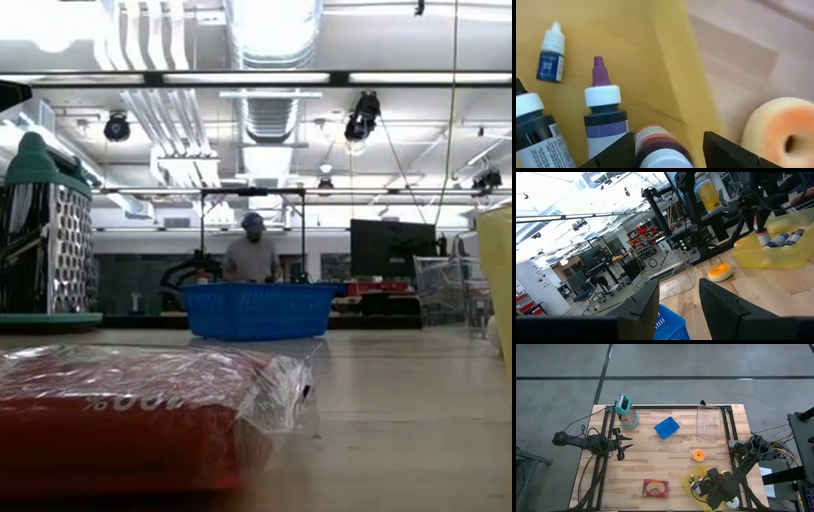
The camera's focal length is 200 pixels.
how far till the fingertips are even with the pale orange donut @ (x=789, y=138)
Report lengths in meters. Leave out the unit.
0.072

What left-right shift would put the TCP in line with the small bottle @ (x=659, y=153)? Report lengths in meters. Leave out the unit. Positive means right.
-0.009

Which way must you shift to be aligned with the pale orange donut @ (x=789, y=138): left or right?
right

